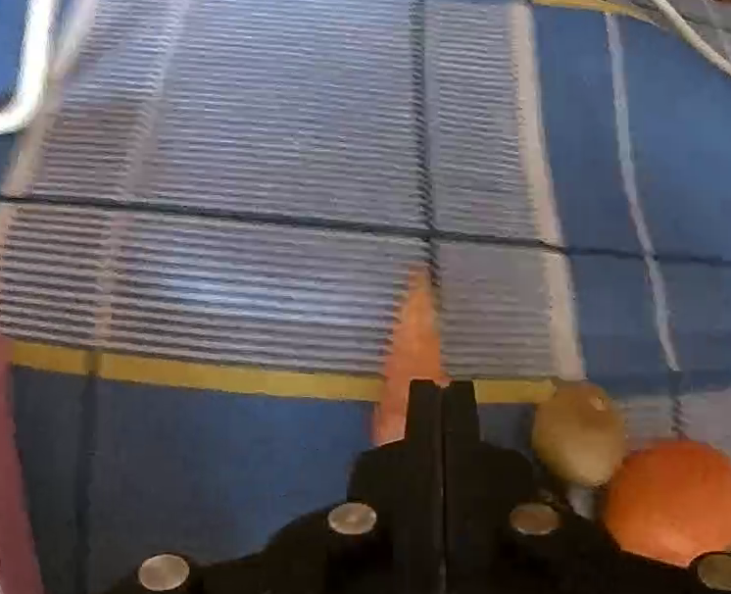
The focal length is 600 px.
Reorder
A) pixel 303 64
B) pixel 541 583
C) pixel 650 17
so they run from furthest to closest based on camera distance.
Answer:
pixel 650 17
pixel 303 64
pixel 541 583

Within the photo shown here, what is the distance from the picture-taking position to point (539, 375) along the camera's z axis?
0.16 m

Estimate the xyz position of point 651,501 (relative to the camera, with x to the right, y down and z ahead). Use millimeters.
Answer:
(67, 51, 127)

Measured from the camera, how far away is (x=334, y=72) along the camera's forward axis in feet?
0.63

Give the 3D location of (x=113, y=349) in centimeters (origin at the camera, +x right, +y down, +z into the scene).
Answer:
(-6.6, 1.5, 14.7)

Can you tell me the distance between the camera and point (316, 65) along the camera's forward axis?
0.19 metres

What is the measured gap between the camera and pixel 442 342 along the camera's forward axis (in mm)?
163

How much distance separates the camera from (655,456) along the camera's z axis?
0.13 m

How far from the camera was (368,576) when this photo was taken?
0.07 meters

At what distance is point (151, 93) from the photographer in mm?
178

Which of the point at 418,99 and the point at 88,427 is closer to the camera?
the point at 88,427

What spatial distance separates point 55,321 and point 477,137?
141mm

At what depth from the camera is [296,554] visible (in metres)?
0.07

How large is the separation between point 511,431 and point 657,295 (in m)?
0.07

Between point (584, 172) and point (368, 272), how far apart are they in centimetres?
8.6

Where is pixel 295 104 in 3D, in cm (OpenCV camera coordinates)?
(-2.3, -6.1, 18.5)

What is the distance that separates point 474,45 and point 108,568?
0.666 feet

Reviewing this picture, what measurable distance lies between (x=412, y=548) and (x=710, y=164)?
194 mm

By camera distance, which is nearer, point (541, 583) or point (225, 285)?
point (541, 583)

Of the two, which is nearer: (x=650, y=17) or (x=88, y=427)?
(x=88, y=427)

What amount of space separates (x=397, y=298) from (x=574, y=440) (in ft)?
0.20

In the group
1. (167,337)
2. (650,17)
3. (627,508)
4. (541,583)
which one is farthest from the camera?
(650,17)

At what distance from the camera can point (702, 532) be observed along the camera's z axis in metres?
0.12
